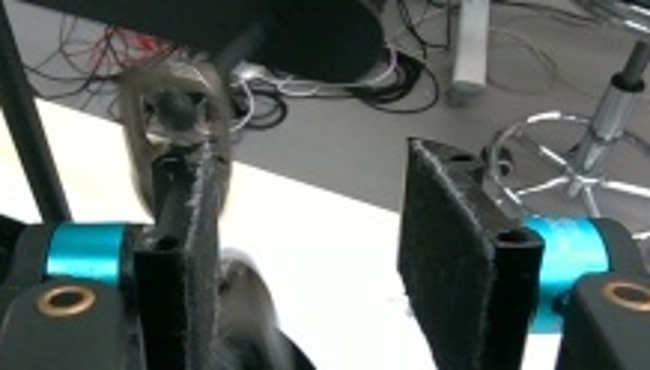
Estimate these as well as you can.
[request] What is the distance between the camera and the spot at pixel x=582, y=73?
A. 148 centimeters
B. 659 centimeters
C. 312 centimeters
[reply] A
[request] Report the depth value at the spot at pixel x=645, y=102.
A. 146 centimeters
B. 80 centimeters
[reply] A
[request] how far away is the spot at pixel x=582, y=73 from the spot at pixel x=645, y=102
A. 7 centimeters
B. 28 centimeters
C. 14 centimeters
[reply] C
